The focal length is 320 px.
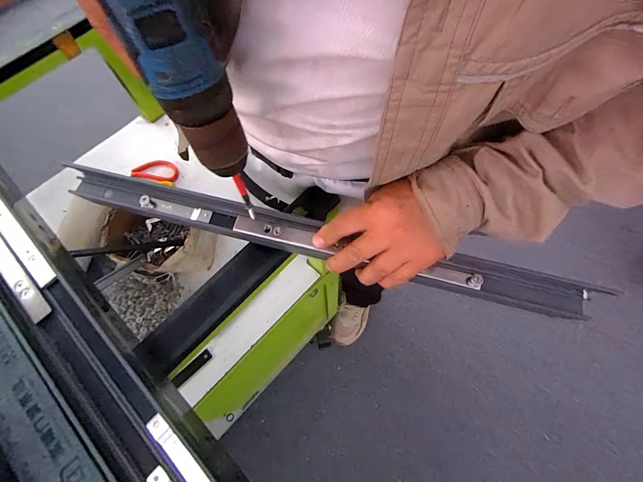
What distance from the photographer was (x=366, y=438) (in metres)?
1.08

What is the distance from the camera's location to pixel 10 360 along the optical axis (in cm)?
30.8

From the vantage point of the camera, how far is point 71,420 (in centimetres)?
29.0

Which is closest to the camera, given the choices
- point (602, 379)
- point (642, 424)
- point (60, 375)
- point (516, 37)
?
point (516, 37)

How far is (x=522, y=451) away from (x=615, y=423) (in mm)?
272

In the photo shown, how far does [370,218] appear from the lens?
0.949ft

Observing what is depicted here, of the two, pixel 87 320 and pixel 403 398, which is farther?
pixel 403 398

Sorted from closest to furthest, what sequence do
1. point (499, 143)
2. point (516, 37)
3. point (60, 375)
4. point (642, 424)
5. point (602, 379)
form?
point (516, 37) → point (499, 143) → point (60, 375) → point (642, 424) → point (602, 379)

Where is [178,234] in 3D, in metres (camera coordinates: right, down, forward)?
(-0.292, -0.012, 0.660)

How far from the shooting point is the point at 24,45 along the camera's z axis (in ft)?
6.07

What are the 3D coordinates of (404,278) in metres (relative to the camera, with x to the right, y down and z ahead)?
(0.080, 0.036, 0.312)

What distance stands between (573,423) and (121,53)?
139.5 cm

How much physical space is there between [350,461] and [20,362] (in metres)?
1.02

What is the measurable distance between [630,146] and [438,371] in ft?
3.53

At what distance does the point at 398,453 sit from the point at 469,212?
1066 millimetres

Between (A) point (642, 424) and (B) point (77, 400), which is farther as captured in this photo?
(A) point (642, 424)

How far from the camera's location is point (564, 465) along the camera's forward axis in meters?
0.99

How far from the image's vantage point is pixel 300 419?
1.08 m

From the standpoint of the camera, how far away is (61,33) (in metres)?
0.55

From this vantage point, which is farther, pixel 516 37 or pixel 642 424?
pixel 642 424

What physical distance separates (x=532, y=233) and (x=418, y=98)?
0.619 ft

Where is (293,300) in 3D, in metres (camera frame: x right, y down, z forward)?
(-0.051, 0.110, 0.596)

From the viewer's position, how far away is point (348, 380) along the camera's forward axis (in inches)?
44.75
